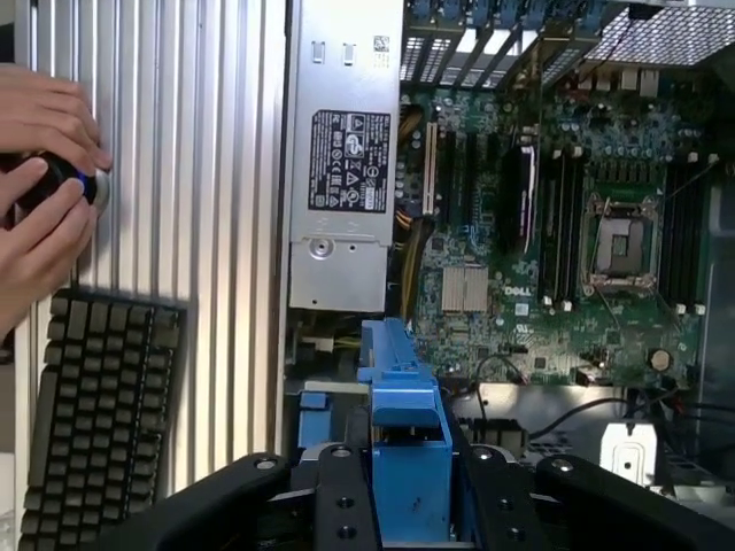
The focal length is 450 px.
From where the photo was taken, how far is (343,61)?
28.7cm

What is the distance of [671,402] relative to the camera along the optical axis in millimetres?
457

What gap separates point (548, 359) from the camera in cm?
45.4

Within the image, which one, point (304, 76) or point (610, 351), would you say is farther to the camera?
point (610, 351)

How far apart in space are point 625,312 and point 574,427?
0.129m

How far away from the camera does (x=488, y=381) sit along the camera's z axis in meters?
0.453

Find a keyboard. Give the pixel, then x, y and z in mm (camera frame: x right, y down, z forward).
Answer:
(98, 414), at (-258, 129, 430)

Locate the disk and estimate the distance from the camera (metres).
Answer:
(402, 396), 0.125 metres

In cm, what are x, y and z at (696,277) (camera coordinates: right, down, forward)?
(33.1, -0.3, 44.9)

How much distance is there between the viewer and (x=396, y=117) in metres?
0.291

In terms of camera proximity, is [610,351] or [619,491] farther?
[610,351]

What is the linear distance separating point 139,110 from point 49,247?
16.2cm

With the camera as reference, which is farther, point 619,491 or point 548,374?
point 548,374

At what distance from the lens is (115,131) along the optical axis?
456 millimetres

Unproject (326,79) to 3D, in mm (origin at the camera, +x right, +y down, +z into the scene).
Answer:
(-26, -128, 287)

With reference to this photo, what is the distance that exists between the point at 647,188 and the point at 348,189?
333 mm

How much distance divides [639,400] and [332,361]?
33.0 centimetres

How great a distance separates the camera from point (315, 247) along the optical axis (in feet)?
0.970

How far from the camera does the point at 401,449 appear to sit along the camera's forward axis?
4.51 inches
